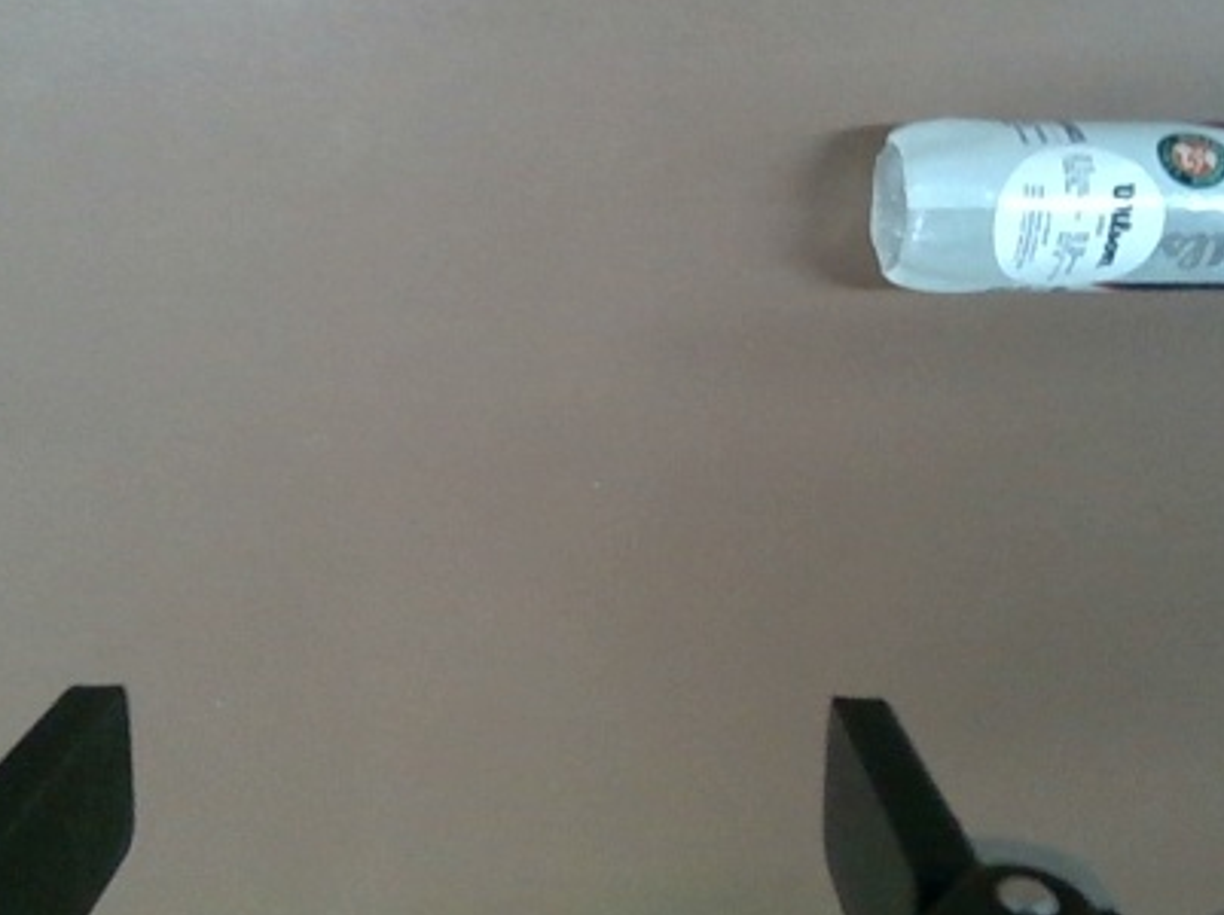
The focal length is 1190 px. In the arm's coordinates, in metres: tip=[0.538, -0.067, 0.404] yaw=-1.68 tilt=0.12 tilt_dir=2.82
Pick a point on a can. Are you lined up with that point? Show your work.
Can: at (984, 205)
Going straight down, the gripper lands at: (554, 275)
Error right in the image ≈ 0.178 m
Error up in the image ≈ 0.038 m
Image right, in the arm's axes = (cos(yaw), sin(yaw)) = (cos(-1.68), sin(-1.68)) = (-0.109, -0.994)
Image up, in the arm's axes = (-sin(yaw), cos(yaw)) = (0.994, -0.109)
Move = error right * image right + error up * image up = 0.178 * (-0.109, -0.994) + 0.038 * (0.994, -0.109) = (0.018, -0.181) m
Goal = tip + move = (0.538, -0.067) + (0.018, -0.181) = (0.556, -0.248) m
Length of the move = sqrt(0.018^2 + (-0.181)^2) = 0.182 m
Lined up (within 0.02 m)? 0.182 >= 0.02, so no
